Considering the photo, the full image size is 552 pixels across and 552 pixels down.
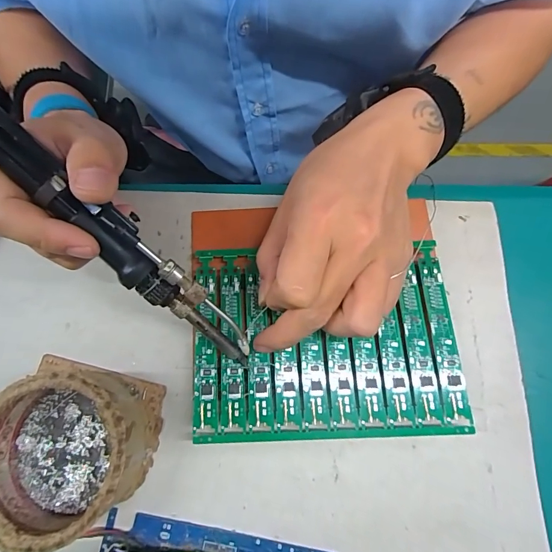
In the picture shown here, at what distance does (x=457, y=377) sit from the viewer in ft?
0.768

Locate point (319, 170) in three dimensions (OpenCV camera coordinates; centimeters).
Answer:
(2.4, -6.1, 20.8)

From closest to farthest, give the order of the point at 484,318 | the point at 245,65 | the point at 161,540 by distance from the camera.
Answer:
the point at 161,540 → the point at 484,318 → the point at 245,65

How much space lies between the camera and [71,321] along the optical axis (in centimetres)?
24.8

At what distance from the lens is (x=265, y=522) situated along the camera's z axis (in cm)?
22.7

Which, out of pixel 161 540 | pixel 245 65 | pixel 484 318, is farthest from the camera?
pixel 245 65

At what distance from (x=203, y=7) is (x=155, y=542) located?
1.140ft

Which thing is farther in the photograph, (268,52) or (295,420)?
(268,52)

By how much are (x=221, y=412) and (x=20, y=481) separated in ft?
0.421

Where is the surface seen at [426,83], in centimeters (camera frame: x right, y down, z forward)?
(10.0, -12.9, 24.5)

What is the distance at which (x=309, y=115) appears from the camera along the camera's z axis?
0.361 m

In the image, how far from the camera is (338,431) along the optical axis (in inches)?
9.02

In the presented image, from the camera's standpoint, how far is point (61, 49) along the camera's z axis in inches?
11.76

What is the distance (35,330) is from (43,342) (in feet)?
0.034

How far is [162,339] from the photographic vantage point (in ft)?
0.820

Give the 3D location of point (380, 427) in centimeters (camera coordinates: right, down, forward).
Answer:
(6.1, 9.0, 23.0)

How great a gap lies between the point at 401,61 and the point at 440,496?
315 mm

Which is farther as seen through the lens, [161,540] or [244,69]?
[244,69]

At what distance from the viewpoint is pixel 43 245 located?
167 millimetres

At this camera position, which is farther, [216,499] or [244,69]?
[244,69]

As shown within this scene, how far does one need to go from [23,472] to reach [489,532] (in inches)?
11.00

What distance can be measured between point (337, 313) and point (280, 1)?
21.3cm

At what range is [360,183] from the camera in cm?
20.3
